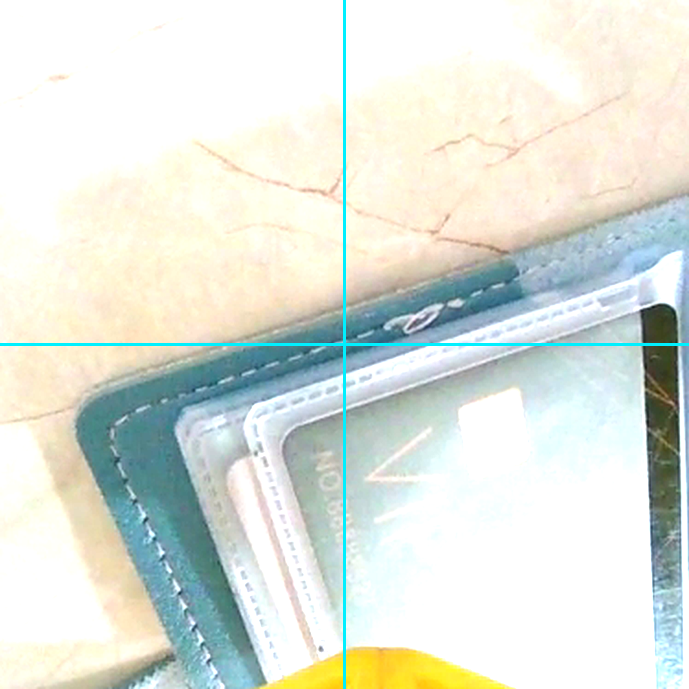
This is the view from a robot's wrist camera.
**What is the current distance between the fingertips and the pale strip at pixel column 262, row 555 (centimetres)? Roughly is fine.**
2 cm

